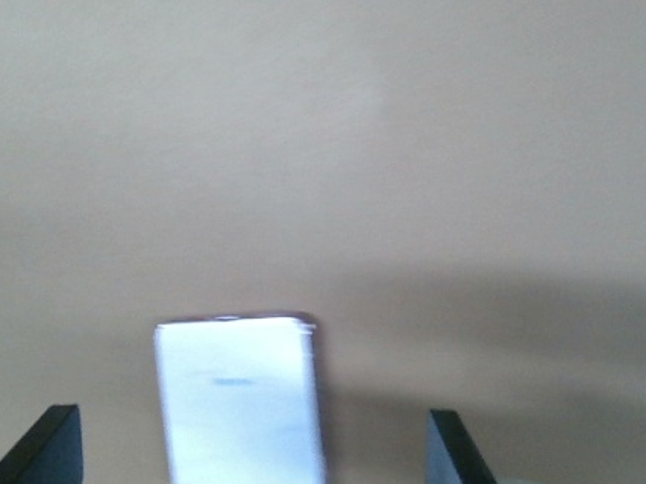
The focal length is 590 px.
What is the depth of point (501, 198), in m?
0.259
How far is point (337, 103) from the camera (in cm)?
27.2
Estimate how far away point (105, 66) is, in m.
0.294
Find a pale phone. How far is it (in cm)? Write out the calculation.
Position in the image: (238, 383)
Endpoints: (162, 413), (318, 403)
Apparent span = √((318 − 162)² + (413 − 403)²) = 156 px
Real span ≈ 7.5 cm
Depth = focal length × real span ÷ apparent span = 590 × 7.5 ÷ 156 = 28.4 cm
